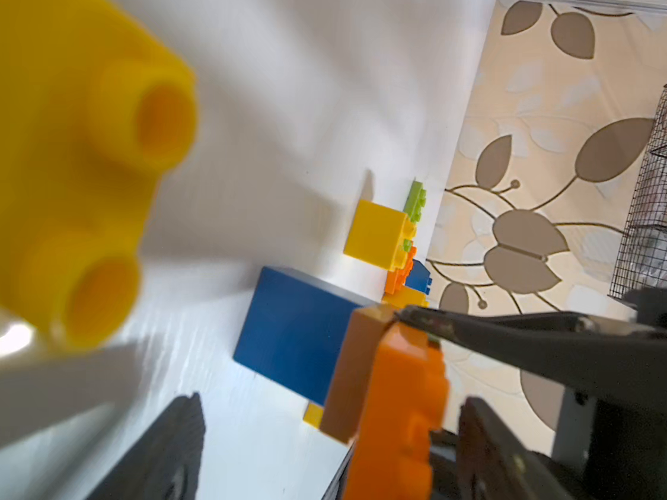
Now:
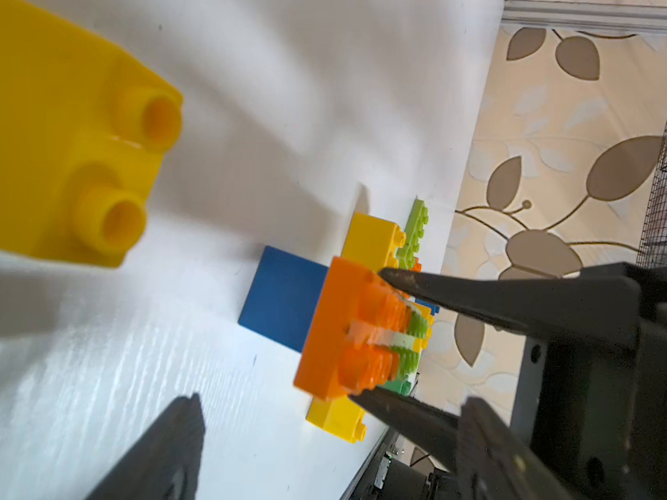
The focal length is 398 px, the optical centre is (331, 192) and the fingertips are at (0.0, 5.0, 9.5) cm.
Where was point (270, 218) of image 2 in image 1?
[269, 224]
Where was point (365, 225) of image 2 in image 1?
[371, 215]
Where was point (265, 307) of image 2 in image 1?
[264, 350]
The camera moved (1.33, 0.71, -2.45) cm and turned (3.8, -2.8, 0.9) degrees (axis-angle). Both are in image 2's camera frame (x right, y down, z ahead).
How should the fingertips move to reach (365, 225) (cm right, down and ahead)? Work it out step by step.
Same point in image 1: (371, 215)
Lens distortion: small
With the camera's turn undone = (371, 215) rotated by (-3.8, 2.8, -0.9) degrees = (392, 241)
Parallax in x = 392 - 365 = 27 px
Pixels from centre = 392 - 331 = 61 px
Depth = (focal length * move right - pixels from centre * move ahead) / parallax = (398 * 1.33 - 61 * (-2.45)) / 27 = (529.34 - (-149.45)) / 27 = 678.79 / 27 = 25.1 cm
Right of the camera: about 2.1 cm
Down from the camera: about 1.9 cm
From the fingertips = (right, down, depth) - fingertips = (2.1, 1.9, 25.1) - (0.0, 5.0, 9.5) = (2.1, -3.1, 15.6) cm
Between the fingers? no
